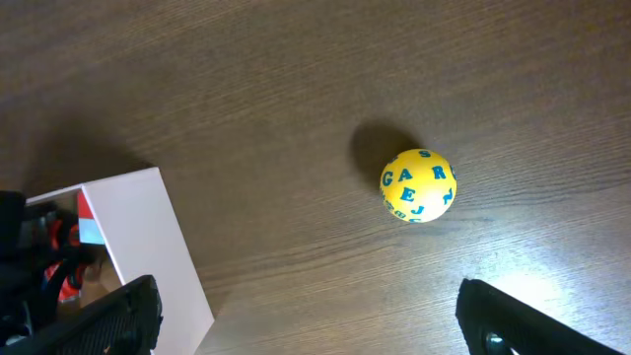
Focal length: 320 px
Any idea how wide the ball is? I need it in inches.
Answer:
Close to 2.4 inches.
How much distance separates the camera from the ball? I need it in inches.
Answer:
That's 10.3 inches.
